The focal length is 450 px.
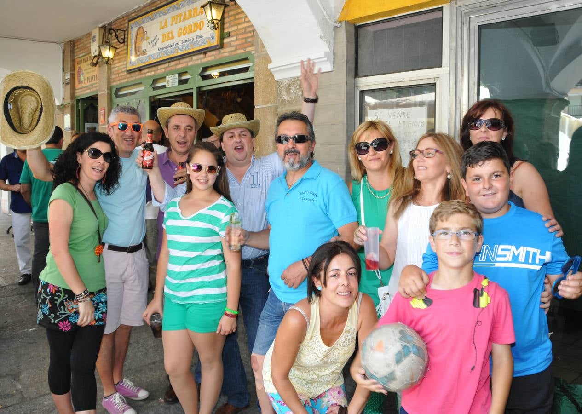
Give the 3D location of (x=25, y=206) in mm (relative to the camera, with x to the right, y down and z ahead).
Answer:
(-3945, -10, 6746)

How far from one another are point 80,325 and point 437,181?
2.25 m

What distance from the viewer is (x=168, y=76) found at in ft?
29.5

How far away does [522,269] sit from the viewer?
205 cm

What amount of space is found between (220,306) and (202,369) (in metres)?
0.43

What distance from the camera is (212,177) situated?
2.94m

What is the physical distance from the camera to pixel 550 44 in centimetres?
411

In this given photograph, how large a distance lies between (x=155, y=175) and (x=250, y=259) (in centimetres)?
91

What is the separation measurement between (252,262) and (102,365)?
1310mm

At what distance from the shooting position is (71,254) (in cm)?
273

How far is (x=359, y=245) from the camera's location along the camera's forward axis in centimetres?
257

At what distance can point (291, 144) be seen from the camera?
2.81m

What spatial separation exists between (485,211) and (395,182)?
0.75 meters

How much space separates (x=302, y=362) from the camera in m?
2.31

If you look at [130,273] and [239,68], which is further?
[239,68]

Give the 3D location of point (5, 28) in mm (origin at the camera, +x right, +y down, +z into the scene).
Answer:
(-6828, -4279, 10867)

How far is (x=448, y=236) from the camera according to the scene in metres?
1.94

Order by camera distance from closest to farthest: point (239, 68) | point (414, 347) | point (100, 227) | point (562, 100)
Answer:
1. point (414, 347)
2. point (100, 227)
3. point (562, 100)
4. point (239, 68)

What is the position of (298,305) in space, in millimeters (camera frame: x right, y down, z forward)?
(37, 491, 2258)

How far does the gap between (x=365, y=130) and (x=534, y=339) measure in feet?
4.94

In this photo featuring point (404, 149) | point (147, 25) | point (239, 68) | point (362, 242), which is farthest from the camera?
point (147, 25)

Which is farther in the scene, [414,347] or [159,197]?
[159,197]
